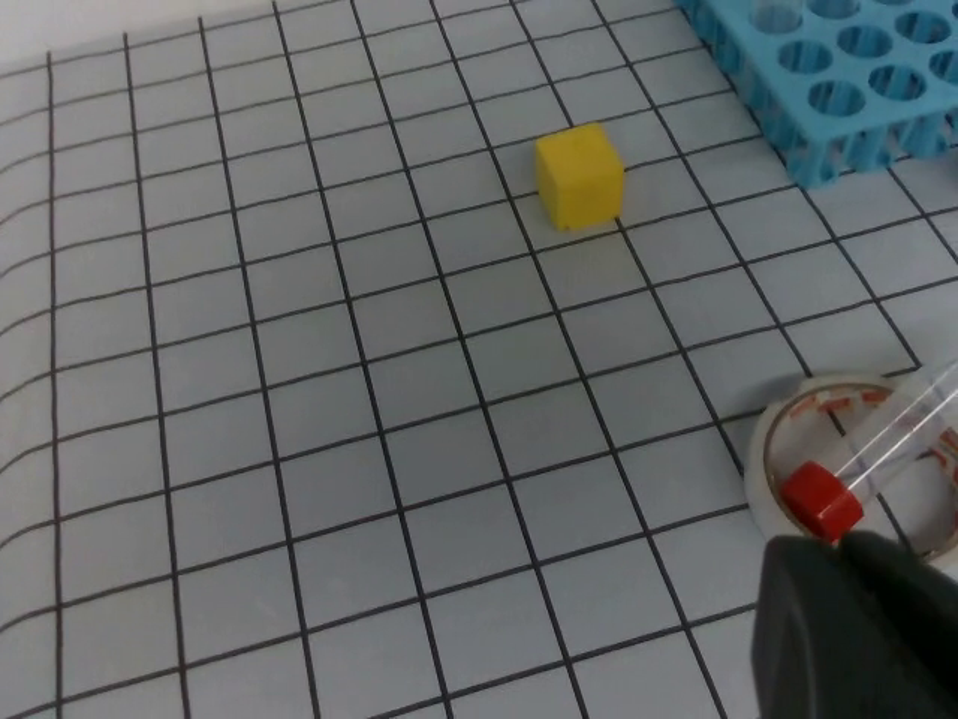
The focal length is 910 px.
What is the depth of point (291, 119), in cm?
54.9
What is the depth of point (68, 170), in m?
0.54
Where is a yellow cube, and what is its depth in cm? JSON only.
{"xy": [580, 173], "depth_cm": 45.7}
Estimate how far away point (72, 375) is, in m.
0.45
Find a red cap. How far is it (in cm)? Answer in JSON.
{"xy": [816, 495], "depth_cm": 36.8}
